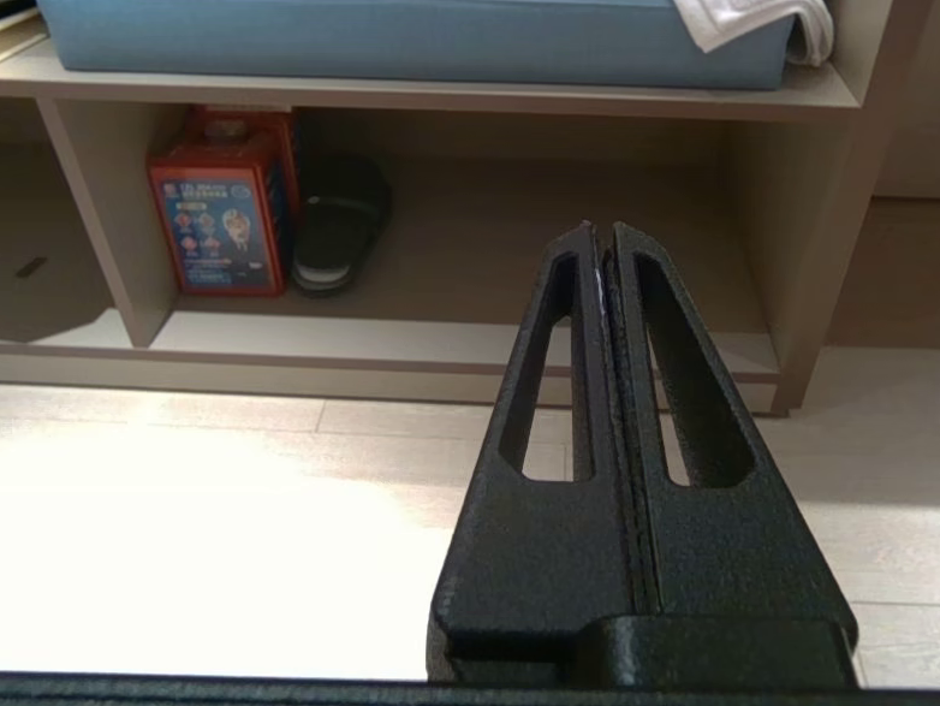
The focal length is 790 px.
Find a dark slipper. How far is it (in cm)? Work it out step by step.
Pixel: (346, 191)
Edge pixels: (303, 222), (381, 230)
Apparent span = sqrt((381 - 303)^2 + (230 - 222)^2) = 78 px
Real span: about 10.6 cm
Distance = focal length * real span / apparent span = 790 * 10.6 / 78 = 107.4 cm
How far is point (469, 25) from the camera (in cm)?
72.6
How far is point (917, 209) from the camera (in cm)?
132.5
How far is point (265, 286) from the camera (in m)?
1.022
